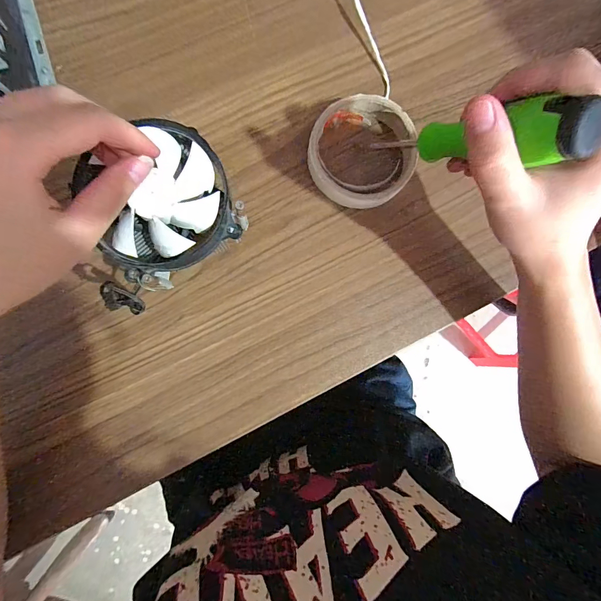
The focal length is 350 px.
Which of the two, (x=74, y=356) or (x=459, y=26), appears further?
(x=459, y=26)

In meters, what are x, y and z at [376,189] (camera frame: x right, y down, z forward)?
(0.062, -0.091, 0.289)

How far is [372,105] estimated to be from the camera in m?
0.29

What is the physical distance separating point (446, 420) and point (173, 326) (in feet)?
3.12

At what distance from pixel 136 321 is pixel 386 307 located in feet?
0.67

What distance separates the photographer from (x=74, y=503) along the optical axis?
265mm

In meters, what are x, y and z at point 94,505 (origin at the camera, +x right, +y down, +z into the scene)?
(-0.156, 0.155, 0.267)

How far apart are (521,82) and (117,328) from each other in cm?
29.9

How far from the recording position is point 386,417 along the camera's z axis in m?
0.44

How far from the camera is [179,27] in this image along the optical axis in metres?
0.30

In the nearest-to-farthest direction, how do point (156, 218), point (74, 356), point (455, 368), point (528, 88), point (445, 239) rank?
point (528, 88) < point (156, 218) < point (74, 356) < point (445, 239) < point (455, 368)

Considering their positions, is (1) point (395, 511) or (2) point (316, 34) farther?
(2) point (316, 34)

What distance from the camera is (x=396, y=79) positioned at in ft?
1.02

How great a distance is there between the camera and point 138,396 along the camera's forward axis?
10.93 inches

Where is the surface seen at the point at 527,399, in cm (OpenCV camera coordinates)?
(19.0, 8.3, 29.4)

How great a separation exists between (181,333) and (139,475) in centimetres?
11.4

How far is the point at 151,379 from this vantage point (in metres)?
0.28

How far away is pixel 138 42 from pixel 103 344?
0.25 m

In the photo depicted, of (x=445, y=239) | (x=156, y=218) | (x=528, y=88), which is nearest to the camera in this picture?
(x=528, y=88)

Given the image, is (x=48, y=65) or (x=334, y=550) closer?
(x=334, y=550)

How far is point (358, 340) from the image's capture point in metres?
0.29

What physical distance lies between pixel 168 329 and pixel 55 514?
0.514ft

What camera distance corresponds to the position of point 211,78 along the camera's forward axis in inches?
11.84
